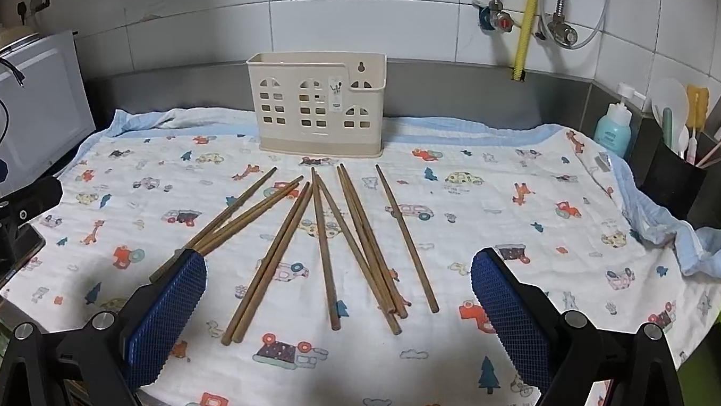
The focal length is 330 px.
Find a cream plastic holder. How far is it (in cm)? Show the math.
Pixel: (316, 104)
Endpoints: (253, 101), (382, 105)
Apparent size = √((382 - 253)² + (105 - 101)²) = 129 px
Real size ≈ 18.9 cm
Depth = focal length × real size / apparent size = 330 × 18.9 / 129 = 48.3 cm
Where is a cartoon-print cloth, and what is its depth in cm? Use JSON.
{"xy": [441, 387], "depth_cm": 19.3}
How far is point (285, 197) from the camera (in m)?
0.41
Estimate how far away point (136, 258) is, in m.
0.31
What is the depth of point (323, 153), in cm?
49.0
